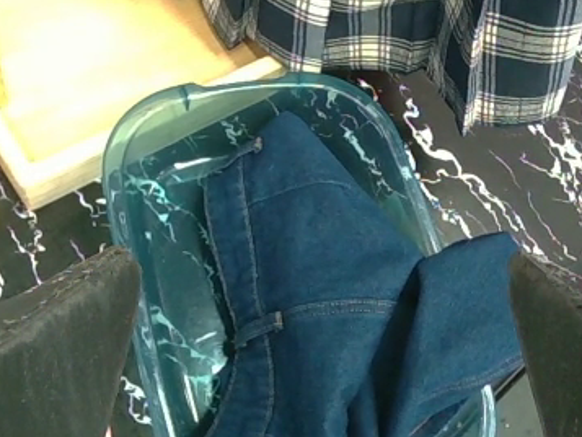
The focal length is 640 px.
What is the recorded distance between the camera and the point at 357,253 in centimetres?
46.8

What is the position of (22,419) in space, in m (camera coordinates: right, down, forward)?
(-0.039, 0.029, 0.095)

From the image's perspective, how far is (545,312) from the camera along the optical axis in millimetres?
126

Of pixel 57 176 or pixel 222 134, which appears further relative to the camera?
pixel 222 134

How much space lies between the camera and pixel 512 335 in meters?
0.449

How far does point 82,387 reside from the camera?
11.7 cm

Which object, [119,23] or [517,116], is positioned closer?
[517,116]

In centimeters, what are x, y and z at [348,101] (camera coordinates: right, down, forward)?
(5.1, -10.3, 55.6)

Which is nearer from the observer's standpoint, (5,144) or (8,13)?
(5,144)

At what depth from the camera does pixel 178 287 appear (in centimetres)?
54.1

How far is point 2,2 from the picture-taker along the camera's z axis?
1.921ft

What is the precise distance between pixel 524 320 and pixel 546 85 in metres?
0.429

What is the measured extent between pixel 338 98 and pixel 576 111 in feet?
1.138

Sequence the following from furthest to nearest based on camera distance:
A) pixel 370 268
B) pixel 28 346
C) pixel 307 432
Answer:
pixel 370 268
pixel 307 432
pixel 28 346

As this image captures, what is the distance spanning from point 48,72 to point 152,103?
136mm

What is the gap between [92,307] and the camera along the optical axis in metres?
0.121

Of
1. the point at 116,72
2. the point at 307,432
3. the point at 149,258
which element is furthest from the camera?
the point at 116,72

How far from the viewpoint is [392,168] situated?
543mm

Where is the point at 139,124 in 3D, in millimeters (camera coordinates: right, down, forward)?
(-116, -73, 496)

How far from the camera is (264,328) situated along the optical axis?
47.0cm

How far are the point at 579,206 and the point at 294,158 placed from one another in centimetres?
35.7

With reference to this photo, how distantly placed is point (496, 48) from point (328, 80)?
0.147m

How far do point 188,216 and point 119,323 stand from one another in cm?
43.3
